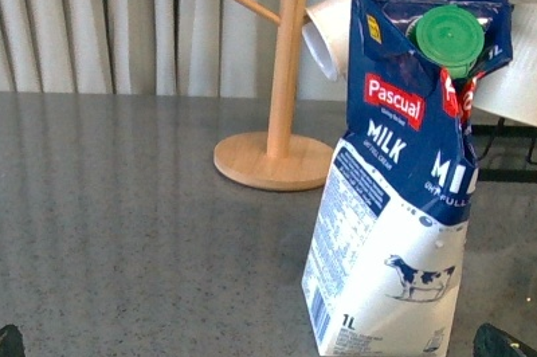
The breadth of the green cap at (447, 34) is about 3.0 centimeters.
